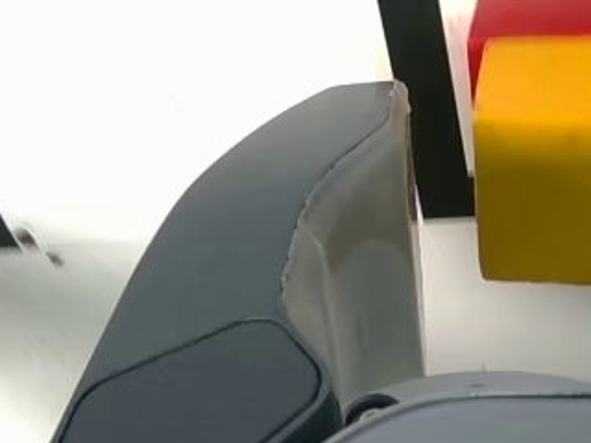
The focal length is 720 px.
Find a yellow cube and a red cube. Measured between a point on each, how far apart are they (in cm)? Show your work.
Yellow cube: pixel (580, 161), depth ≈ 14.2 cm
Red cube: pixel (549, 11), depth ≈ 18.5 cm
Gap across the image ≈ 3.8 cm
Depth gap = 18.5 − 14.2 = 4.3 cm
Distance = √(gap across the image² + depth gap²) = √(3.8² + 4.3²) = 5.7 cm
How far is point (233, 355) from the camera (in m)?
0.072
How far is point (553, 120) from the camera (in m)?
0.140
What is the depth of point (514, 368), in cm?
27.7
